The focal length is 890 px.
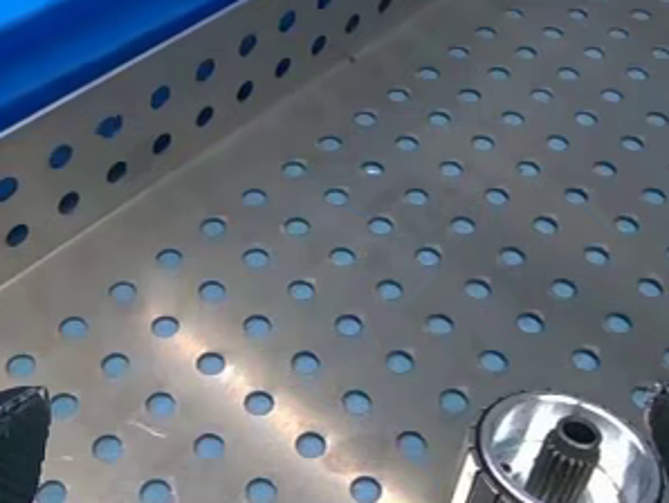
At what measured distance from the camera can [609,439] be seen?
0.188 metres

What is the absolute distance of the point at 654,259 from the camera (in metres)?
0.268

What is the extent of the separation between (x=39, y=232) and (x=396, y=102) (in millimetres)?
129

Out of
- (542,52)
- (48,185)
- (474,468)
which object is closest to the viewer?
(474,468)

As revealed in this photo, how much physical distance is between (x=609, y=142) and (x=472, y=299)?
8.7 cm

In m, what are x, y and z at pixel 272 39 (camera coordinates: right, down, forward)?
(-0.019, -0.064, 0.273)

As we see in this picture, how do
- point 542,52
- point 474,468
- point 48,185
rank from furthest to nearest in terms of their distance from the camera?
point 542,52 > point 48,185 > point 474,468

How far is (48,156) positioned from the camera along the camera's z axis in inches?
8.65

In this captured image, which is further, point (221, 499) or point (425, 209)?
point (425, 209)

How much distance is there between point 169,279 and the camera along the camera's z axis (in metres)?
0.242

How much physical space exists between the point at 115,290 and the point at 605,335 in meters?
0.133

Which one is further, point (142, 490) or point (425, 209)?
point (425, 209)

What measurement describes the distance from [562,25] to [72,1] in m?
0.187

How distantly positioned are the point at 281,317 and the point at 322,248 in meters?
0.028

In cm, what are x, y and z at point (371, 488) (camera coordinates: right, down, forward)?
(0.8, 5.6, 20.8)

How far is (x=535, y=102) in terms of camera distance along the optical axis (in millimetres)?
313

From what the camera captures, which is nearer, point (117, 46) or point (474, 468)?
point (474, 468)

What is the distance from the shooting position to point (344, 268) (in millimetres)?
253

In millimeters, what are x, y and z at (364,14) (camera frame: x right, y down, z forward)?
(9, -80, 309)

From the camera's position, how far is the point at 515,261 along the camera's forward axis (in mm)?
264

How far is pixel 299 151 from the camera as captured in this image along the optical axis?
0.929ft

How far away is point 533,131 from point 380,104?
51 millimetres

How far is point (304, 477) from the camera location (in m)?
0.206
